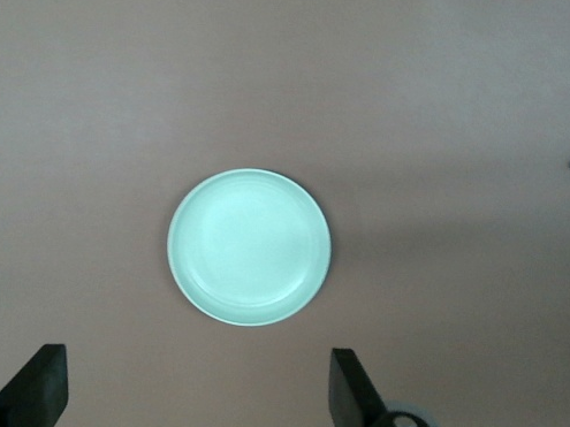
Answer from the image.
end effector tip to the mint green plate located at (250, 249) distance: 41 cm
